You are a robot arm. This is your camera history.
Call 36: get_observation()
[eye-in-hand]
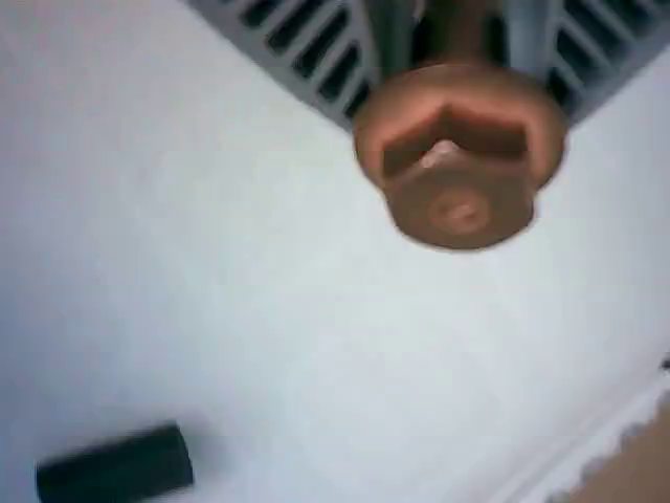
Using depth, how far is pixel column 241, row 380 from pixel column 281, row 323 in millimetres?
42
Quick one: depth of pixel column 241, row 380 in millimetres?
282
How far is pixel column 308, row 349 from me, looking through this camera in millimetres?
276
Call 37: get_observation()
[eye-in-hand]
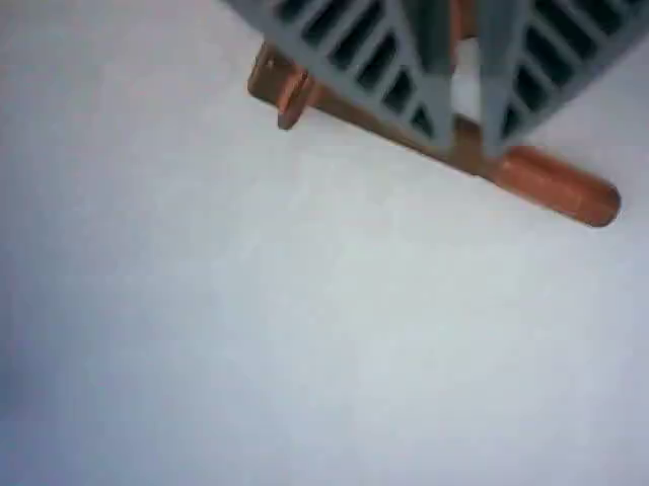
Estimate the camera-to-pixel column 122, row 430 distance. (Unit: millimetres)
164
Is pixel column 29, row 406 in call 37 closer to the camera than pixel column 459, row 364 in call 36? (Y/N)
Y
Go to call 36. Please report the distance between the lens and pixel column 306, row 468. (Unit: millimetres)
277
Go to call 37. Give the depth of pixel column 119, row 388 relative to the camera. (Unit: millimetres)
171
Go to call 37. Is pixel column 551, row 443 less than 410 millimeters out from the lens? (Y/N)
Y
